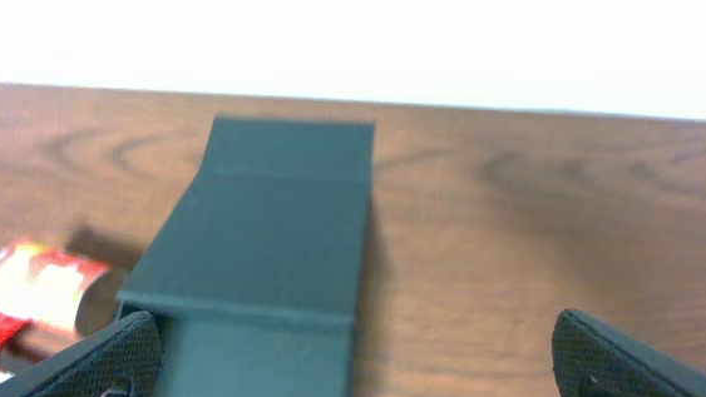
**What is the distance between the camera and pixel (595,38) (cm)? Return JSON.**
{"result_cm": 41.3}

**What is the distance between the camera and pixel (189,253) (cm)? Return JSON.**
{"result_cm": 37.3}

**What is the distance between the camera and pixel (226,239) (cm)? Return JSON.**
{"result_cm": 38.8}

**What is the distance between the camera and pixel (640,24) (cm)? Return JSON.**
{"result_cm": 39.6}

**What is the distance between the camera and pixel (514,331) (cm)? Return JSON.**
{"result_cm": 38.9}

